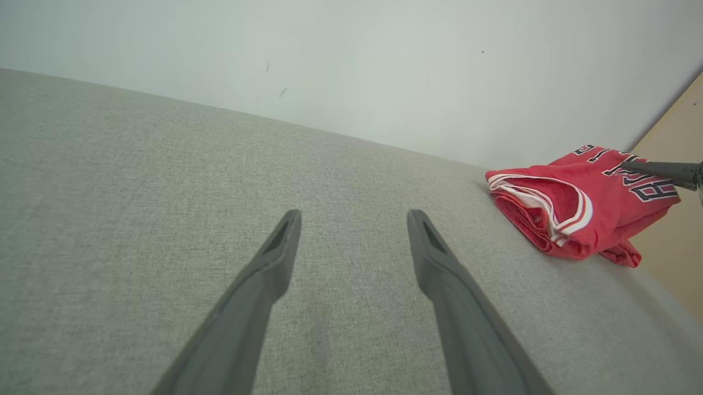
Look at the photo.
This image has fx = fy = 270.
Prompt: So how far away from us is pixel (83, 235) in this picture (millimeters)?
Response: 140 millimeters

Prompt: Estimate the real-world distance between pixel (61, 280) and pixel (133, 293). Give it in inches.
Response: 1.3 inches

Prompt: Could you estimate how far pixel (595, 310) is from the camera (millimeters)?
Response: 268 millimeters

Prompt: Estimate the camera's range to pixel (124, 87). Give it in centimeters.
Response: 38.2 centimeters

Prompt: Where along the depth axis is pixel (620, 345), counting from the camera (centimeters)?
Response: 24.3 centimeters

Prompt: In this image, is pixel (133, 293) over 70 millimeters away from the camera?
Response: yes

